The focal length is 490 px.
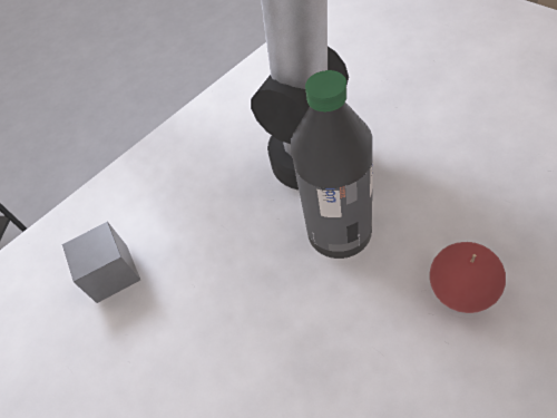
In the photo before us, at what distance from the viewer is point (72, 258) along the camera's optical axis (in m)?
0.490

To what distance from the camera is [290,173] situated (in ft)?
1.757

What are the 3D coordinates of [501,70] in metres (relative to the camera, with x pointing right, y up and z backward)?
(0.280, 0.173, -0.619)

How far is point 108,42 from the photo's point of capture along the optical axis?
2.444 metres

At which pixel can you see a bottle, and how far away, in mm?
[333, 168], 387 mm

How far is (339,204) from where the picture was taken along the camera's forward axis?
423 millimetres

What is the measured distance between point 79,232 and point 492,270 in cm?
44.8

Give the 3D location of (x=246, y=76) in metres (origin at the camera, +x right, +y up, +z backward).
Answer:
(-0.045, 0.187, -0.689)

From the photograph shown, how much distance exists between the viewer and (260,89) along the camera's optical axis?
0.464m

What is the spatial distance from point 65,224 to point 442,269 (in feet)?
1.419

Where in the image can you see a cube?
(100, 262)

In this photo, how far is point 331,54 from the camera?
478 mm

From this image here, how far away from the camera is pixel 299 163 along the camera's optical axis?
400 millimetres

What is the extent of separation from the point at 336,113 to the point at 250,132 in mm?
272

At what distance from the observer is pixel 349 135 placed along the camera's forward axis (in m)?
0.378
